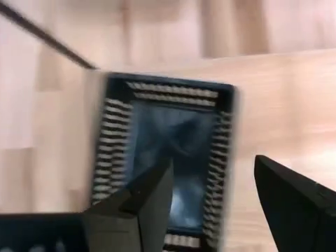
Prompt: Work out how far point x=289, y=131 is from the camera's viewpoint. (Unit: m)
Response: Point x=289, y=131 sits about 0.223 m away.

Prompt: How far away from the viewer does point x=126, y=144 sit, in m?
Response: Somewhere near 0.239 m.

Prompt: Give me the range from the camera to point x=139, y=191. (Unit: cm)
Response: Depth: 7.1 cm.

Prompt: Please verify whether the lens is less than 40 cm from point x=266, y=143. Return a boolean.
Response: True

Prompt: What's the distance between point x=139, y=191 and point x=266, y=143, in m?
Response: My estimate is 0.190 m.

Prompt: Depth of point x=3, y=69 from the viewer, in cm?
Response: Roughly 31.4 cm from the viewpoint.

